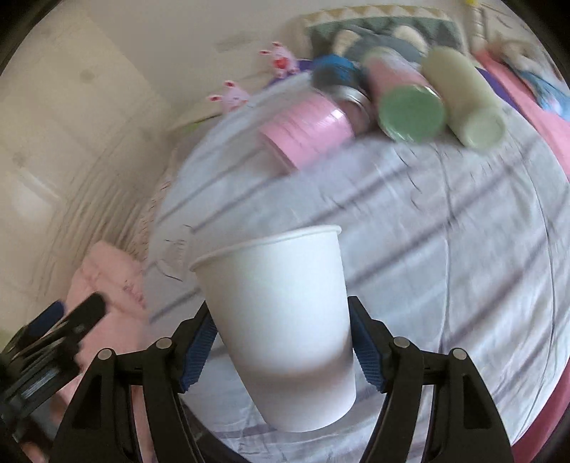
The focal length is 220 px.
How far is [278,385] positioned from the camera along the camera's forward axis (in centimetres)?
7.7

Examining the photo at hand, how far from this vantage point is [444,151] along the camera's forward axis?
0.484 feet

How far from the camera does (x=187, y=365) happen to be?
67mm

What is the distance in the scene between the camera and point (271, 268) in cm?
7.3

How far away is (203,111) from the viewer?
1.14 m

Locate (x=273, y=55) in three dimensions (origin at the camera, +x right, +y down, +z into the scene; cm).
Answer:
(-2.9, -72.3, 61.4)

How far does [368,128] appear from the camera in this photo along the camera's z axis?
7.35 inches

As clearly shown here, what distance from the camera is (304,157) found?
17.6 cm

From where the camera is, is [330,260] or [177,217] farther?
[177,217]

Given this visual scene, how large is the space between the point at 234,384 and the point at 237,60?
1.56m

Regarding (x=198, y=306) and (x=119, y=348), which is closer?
(x=198, y=306)

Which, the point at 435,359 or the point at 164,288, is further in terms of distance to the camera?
the point at 164,288

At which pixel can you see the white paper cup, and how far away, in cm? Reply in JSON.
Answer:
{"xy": [281, 320], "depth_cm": 7.4}

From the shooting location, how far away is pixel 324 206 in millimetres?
174

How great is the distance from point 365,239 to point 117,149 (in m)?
1.88

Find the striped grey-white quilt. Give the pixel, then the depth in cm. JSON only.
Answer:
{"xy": [445, 249], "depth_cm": 11.9}

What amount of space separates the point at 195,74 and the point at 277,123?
1.64 m

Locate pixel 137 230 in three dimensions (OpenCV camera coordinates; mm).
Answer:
(-904, -84, 1169)

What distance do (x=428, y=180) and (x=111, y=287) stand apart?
37.60 inches
